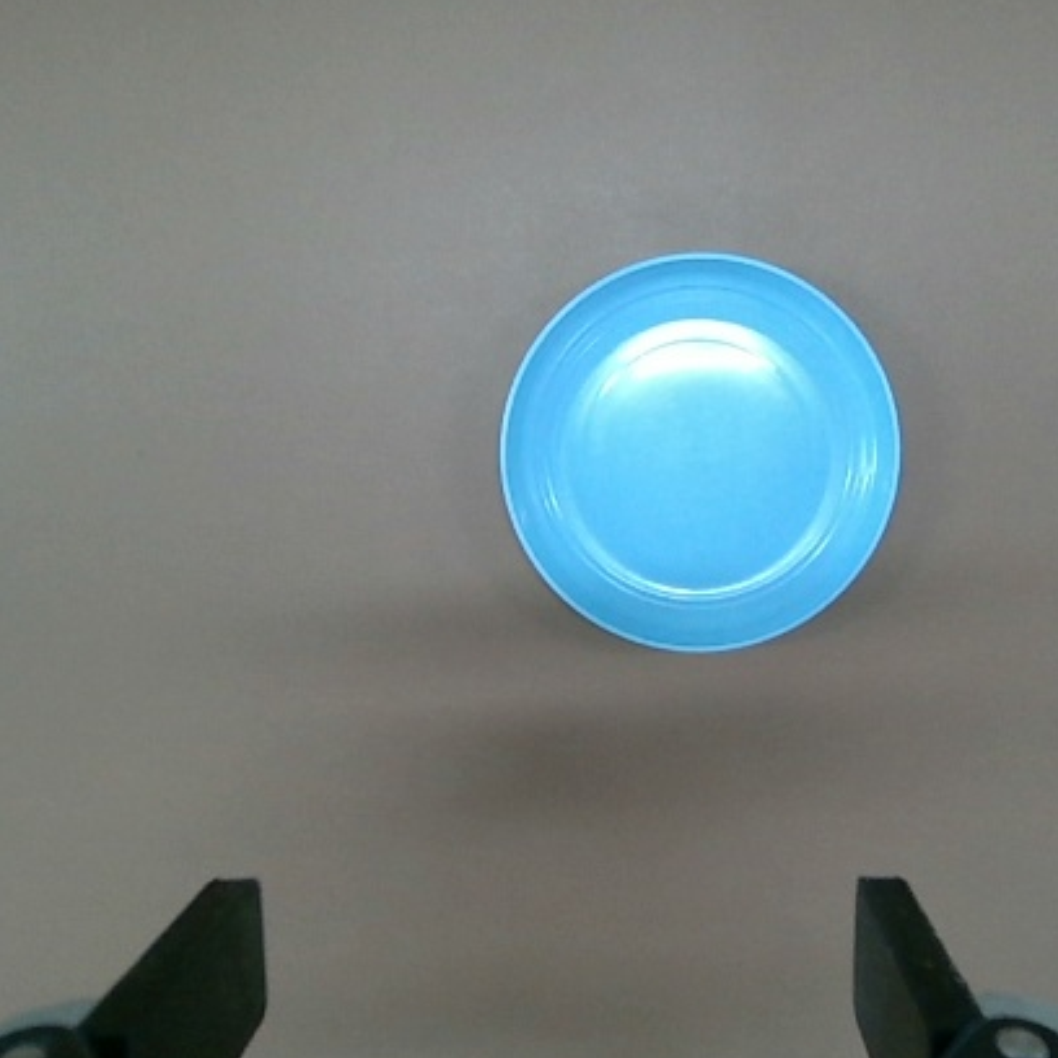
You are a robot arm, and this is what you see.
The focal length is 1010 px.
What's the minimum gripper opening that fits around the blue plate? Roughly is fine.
196mm

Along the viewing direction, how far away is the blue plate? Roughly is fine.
511mm

